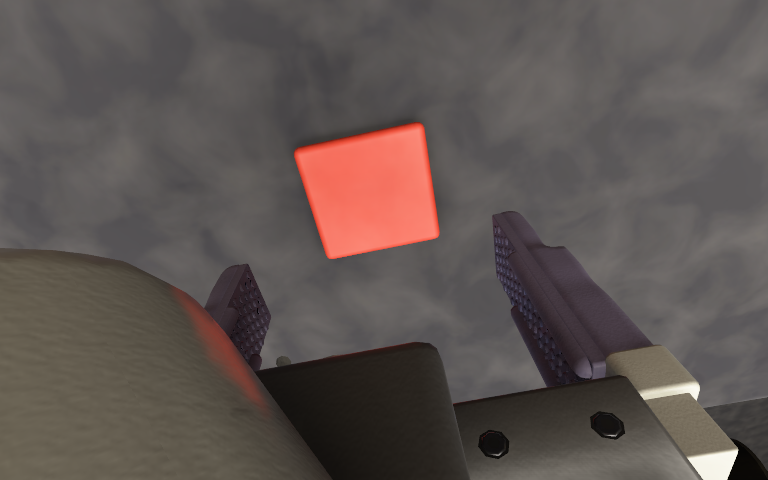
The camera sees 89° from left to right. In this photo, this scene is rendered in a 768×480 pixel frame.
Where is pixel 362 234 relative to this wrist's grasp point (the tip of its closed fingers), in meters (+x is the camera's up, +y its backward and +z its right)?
(0.015, -0.071, -0.009)

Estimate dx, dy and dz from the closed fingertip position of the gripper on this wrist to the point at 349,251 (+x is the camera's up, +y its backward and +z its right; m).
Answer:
(0.004, -0.076, -0.017)

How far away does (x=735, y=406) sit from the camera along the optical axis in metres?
1.595

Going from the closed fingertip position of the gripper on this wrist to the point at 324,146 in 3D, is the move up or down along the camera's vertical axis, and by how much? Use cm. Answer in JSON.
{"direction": "up", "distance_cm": 6.0}

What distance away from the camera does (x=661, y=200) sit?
0.237 meters

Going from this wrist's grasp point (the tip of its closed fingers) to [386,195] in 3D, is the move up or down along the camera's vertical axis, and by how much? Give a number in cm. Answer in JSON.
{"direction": "up", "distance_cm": 3.6}

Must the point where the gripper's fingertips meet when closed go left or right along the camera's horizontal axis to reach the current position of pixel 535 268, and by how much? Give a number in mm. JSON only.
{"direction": "right", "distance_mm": 48}

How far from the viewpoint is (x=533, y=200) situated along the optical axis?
0.233 meters

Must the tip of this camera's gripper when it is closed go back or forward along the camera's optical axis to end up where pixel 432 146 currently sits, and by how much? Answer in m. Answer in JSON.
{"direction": "forward", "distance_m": 0.056}

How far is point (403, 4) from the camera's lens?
181 mm

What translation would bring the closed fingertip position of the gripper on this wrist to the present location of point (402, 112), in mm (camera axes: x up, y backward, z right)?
(77, -47, 13)

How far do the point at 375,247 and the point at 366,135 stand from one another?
66 mm

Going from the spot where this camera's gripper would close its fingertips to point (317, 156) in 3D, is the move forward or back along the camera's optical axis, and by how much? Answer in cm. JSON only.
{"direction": "forward", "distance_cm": 4.7}

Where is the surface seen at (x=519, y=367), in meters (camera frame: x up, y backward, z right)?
(-0.097, -0.301, 0.104)

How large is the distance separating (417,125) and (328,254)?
0.090m

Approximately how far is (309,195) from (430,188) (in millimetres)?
67

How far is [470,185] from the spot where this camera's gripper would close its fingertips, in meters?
0.096

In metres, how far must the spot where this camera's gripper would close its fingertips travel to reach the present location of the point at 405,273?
0.098

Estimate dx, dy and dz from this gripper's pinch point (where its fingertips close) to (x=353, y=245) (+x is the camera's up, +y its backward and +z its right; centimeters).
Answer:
(0.8, -7.5, -1.4)

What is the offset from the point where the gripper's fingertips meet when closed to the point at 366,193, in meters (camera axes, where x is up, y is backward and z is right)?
(0.037, -0.059, -0.006)
